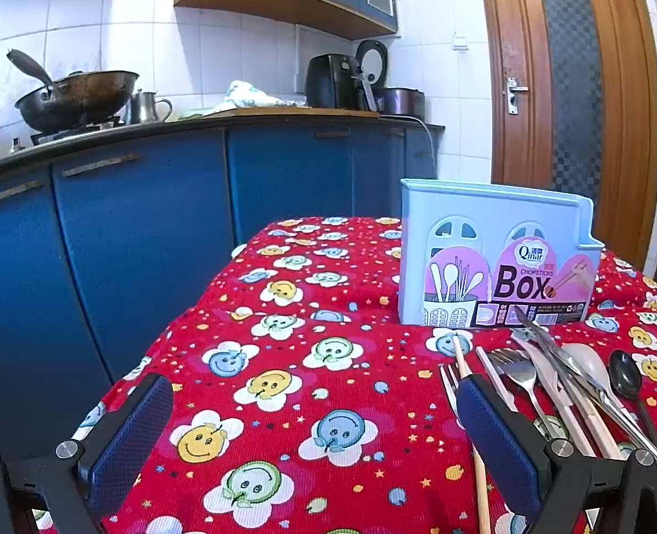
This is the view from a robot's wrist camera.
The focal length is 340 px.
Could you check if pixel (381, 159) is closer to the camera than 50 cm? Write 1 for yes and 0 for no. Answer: 0
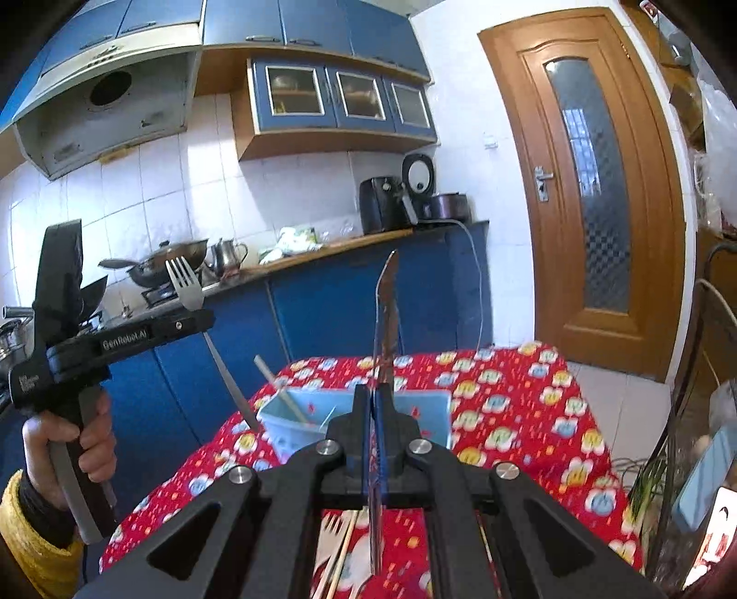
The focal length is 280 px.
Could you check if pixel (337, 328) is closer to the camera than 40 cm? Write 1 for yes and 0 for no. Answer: 0
